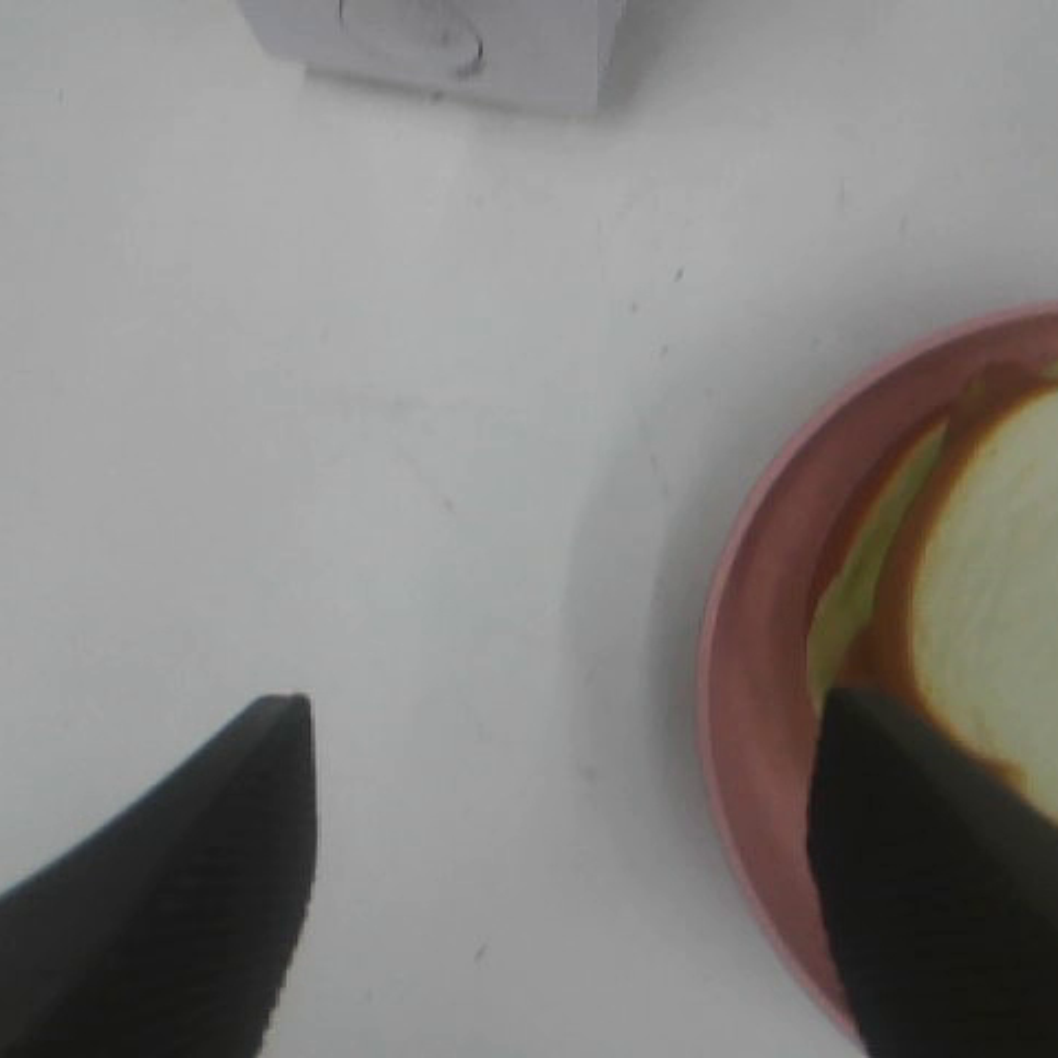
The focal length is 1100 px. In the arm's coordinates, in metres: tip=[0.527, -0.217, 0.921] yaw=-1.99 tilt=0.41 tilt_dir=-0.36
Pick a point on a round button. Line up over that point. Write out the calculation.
Round button: pixel (422, 34)
Going straight down, the gripper lands at: (563, 633)
Error right in the picture ≈ -0.037 m
Error up in the picture ≈ 0.149 m
Picture right, in the arm's axes = (cos(yaw), sin(yaw)) = (cos(-1.99), sin(-1.99)) = (-0.407, -0.913)
Picture up, in the arm's axes = (-sin(yaw), cos(yaw)) = (0.913, -0.407)
Move = error right × picture right + error up × picture up = -0.037 × (-0.407, -0.913) + 0.149 × (0.913, -0.407) = (0.151, -0.027) m
New position = tip + move = (0.527, -0.217) + (0.151, -0.027) = (0.678, -0.244) m
Distance to move = √(0.151² + (-0.027)²) = 0.153 m
Lined up already (within 0.02 m)? 0.153 ≥ 0.02, so no
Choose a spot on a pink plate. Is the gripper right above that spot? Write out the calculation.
Pink plate: pixel (754, 710)
Going straight down, the gripper lands at: (563, 633)
Error right in the picture ≈ 0.048 m
Error up in the picture ≈ -0.018 m
Picture right, in the arm's axes = (cos(yaw), sin(yaw)) = (cos(-1.99), sin(-1.99)) = (-0.407, -0.913)
Picture up, in the arm's axes = (-sin(yaw), cos(yaw)) = (0.913, -0.407)
Move = error right × picture right + error up × picture up = 0.048 × (-0.407, -0.913) + (-0.018) × (0.913, -0.407) = (-0.036, -0.036) m
New position = tip + move = (0.527, -0.217) + (-0.036, -0.036) = (0.491, -0.253) m
Distance to move = √((-0.036)² + (-0.036)²) = 0.051 m
Lined up (within 0.02 m)? 0.051 ≥ 0.02, so no
